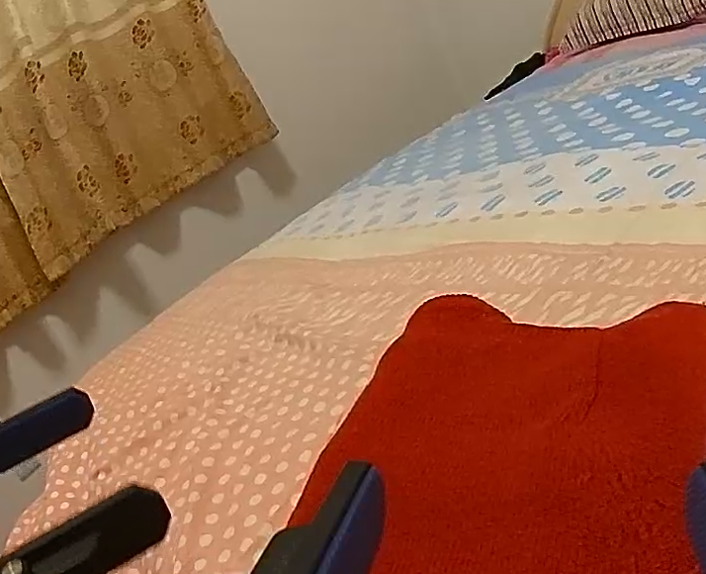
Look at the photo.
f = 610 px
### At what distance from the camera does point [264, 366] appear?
Looks like 22.7 in.

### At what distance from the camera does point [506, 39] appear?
Looks like 86.9 in.

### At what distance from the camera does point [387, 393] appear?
Looks like 13.1 in.

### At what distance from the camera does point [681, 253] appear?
Looks like 15.8 in.

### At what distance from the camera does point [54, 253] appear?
Looks like 60.5 in.

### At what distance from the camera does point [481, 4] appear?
Looks like 86.9 in.

